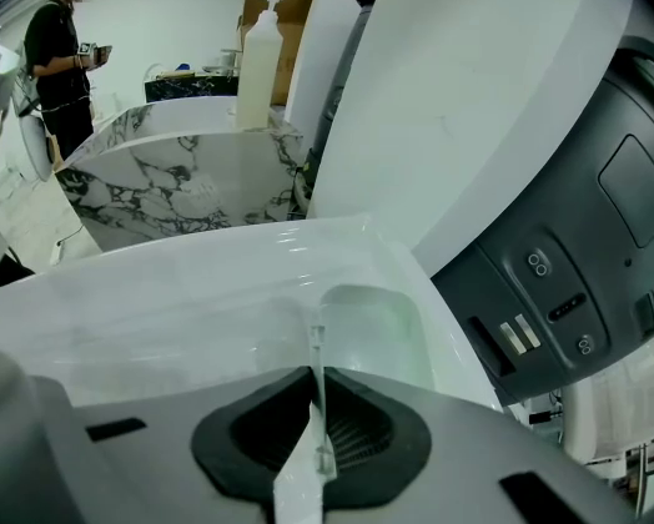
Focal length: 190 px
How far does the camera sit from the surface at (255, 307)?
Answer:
12 centimetres
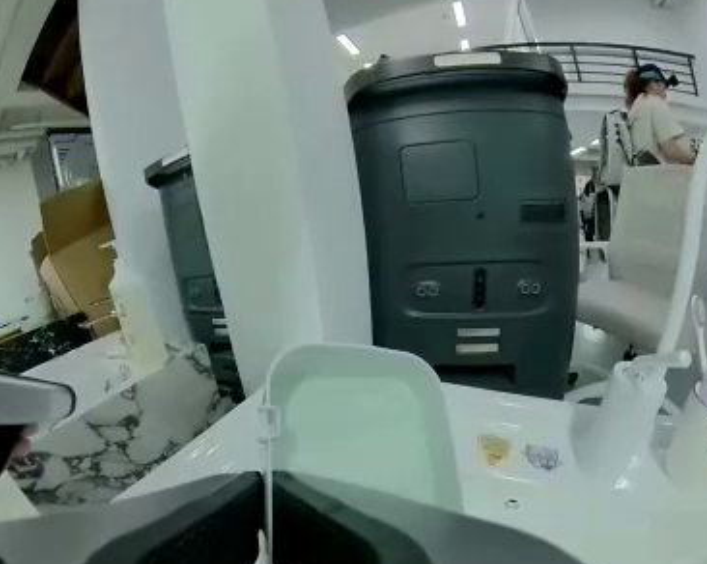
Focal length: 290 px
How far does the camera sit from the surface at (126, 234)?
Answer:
96 centimetres
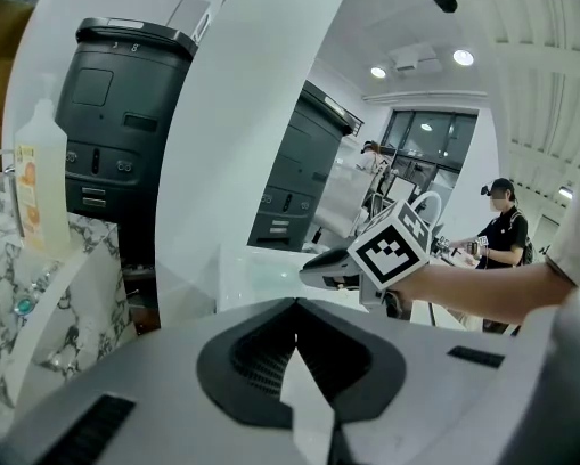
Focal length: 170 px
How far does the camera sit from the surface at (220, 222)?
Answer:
37 centimetres
